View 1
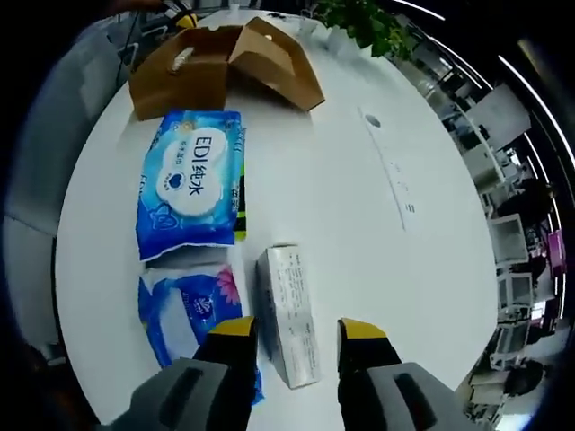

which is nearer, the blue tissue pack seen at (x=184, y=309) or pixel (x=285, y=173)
The blue tissue pack seen at (x=184, y=309)

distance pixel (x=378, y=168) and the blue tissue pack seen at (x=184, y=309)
13.1 inches

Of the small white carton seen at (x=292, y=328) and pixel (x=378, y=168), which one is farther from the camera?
Pixel (x=378, y=168)

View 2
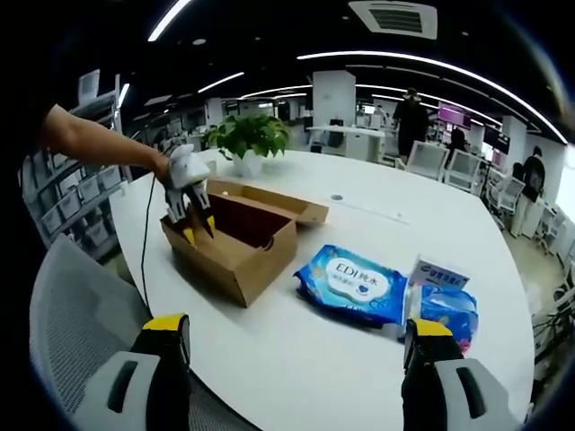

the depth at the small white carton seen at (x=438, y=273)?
10.4 inches

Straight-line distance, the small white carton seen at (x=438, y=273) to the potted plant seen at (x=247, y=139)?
30.2 inches

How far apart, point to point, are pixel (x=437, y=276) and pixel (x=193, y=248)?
16.9 inches

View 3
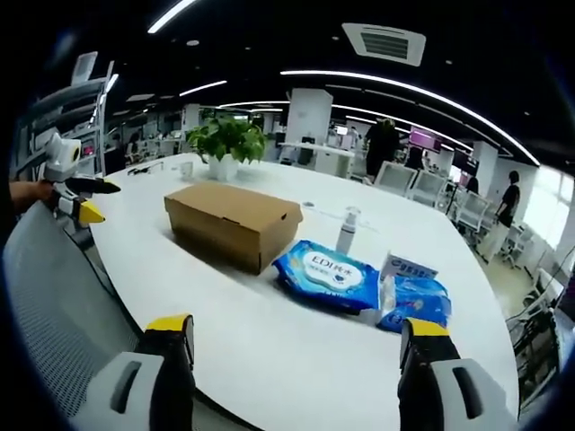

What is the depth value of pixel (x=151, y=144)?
163.5 inches

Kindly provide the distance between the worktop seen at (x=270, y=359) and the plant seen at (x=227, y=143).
30.2 inches

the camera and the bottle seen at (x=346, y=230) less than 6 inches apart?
No

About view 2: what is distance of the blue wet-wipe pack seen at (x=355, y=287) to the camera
10.9 inches

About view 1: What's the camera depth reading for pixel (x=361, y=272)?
9.0 inches

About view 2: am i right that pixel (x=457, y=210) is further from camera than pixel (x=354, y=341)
Yes

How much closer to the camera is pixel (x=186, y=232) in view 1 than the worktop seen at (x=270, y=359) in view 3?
2.0 inches

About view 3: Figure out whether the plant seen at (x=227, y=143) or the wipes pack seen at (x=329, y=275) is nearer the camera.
The wipes pack

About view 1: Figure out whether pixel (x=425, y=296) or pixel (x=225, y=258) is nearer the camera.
Pixel (x=225, y=258)

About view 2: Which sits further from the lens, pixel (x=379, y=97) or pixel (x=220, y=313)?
Pixel (x=379, y=97)

